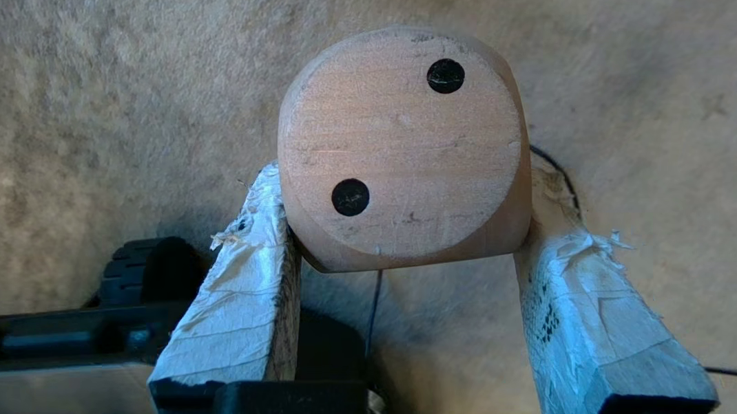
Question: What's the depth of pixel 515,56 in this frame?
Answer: That's 45.8 centimetres.

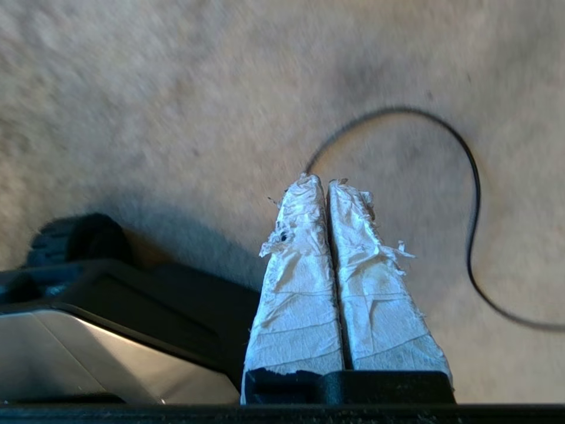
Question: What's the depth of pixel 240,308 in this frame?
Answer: That's 44.0 centimetres.

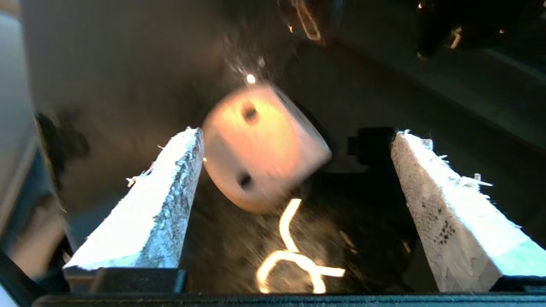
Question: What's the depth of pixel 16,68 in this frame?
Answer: That's 54.4 centimetres.

